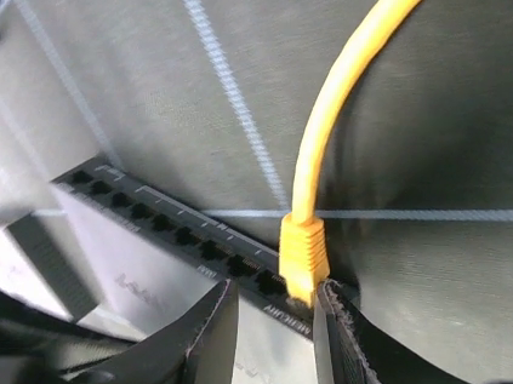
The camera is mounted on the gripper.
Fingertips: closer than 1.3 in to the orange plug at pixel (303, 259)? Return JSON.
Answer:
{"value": true}
